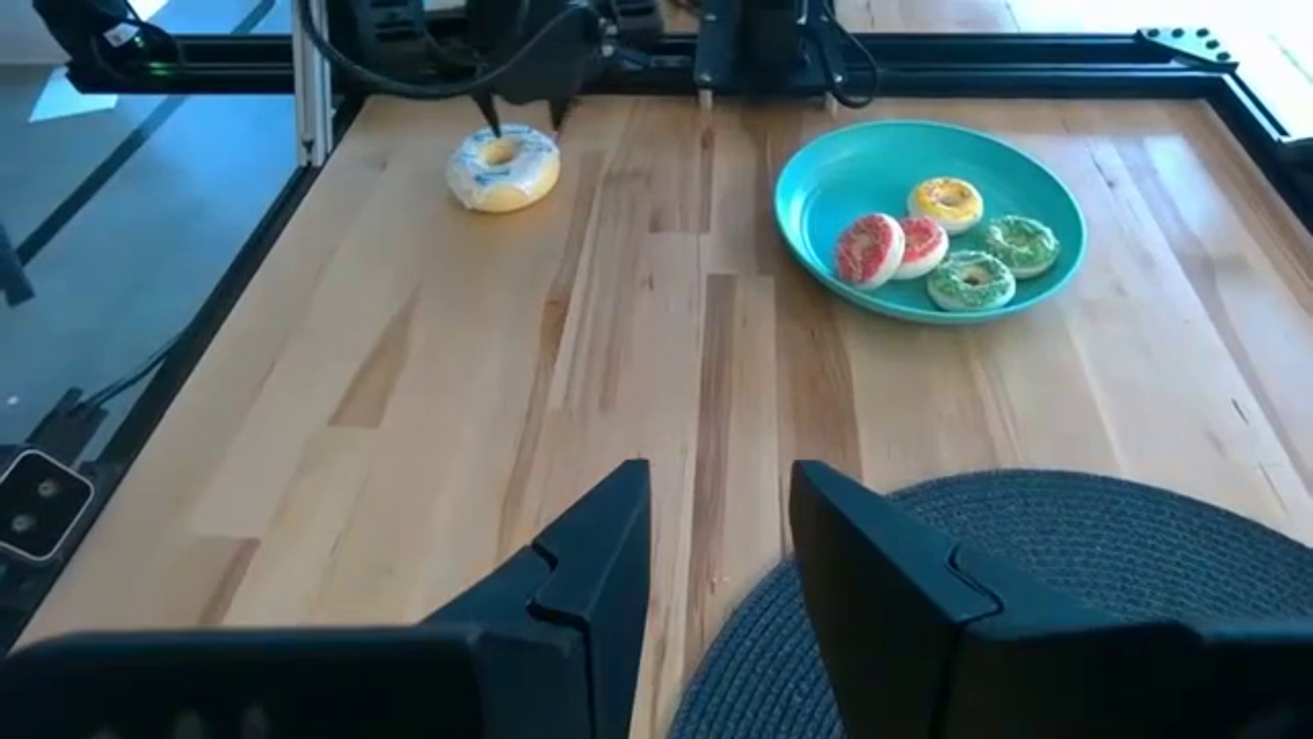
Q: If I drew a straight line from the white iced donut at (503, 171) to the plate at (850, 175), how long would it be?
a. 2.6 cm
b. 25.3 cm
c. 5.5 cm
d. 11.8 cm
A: b
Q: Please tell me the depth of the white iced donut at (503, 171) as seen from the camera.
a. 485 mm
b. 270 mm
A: a
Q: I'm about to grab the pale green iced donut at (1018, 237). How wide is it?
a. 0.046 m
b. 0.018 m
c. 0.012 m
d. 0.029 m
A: a
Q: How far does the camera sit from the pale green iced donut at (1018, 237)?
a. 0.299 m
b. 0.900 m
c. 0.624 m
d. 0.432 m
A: d
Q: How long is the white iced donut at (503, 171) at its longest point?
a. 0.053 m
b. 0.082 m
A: b
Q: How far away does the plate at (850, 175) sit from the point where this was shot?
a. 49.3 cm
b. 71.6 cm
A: a
